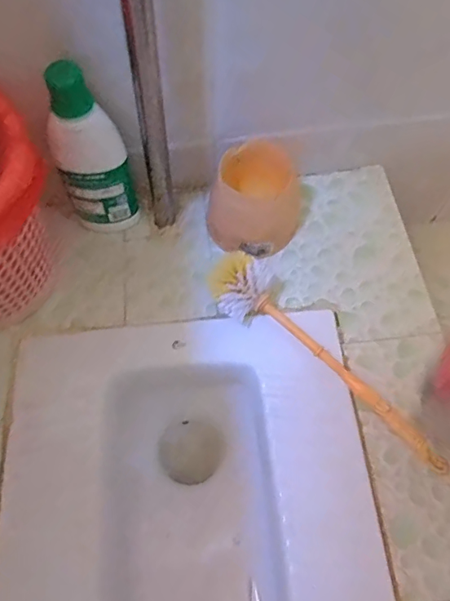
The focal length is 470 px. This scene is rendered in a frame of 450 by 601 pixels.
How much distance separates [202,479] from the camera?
0.721m

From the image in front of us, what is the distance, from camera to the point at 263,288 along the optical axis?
0.589 metres

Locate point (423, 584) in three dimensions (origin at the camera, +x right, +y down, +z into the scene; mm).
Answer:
(212, 302, 497)

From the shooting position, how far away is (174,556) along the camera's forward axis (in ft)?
2.086

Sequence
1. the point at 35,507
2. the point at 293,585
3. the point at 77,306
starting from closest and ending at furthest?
the point at 293,585, the point at 35,507, the point at 77,306

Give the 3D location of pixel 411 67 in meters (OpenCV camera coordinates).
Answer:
(0.232, -0.290, 0.580)

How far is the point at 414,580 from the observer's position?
49.9 cm

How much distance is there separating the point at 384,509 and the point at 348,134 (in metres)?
0.500

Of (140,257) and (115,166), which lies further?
(140,257)

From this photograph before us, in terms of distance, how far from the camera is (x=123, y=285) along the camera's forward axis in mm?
653

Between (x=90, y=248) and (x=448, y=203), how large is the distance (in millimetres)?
695

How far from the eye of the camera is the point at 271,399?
59.1 cm

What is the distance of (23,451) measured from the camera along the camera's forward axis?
575mm

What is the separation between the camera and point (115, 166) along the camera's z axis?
583 mm

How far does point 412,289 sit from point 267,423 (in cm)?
28.1

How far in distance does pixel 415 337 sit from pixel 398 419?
0.413ft

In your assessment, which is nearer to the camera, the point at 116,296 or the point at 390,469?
the point at 390,469

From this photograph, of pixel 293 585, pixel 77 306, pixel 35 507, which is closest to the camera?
pixel 293 585

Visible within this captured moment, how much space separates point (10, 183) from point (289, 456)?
427 mm

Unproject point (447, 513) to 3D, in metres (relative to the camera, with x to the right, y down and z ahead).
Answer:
(0.252, 0.241, 0.529)

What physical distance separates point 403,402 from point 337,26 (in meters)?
0.442

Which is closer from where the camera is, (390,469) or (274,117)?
(390,469)

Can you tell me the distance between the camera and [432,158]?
815 millimetres
